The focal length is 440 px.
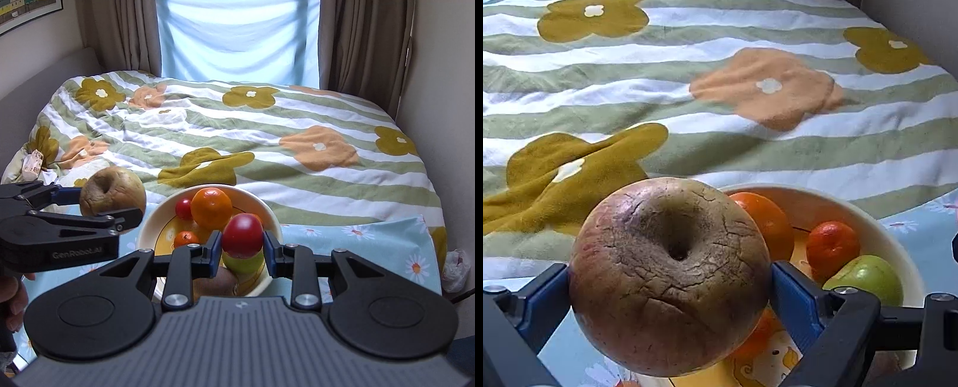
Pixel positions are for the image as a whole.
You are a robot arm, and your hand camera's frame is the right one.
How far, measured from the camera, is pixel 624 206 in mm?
134

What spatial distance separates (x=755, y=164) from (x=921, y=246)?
0.35 meters

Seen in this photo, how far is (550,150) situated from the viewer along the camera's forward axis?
2.123 ft

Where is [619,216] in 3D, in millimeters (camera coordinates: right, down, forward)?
(-31, 7, 132)

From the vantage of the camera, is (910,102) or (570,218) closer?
(570,218)

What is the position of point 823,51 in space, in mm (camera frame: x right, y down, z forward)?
(236, -315, 939)

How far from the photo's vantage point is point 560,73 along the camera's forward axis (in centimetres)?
79.2

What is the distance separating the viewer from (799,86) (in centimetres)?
81.2

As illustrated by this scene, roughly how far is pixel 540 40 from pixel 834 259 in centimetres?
83.6

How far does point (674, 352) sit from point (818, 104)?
71.4 cm

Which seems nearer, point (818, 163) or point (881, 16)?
point (818, 163)

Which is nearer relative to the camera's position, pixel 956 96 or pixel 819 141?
pixel 819 141

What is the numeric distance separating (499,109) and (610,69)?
0.23 m

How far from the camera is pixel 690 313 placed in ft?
0.39

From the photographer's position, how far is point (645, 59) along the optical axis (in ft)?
2.76

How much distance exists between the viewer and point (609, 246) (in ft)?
0.41

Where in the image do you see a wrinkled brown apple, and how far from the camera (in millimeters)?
(670, 275), 123 millimeters

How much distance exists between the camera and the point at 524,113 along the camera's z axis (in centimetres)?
71.4
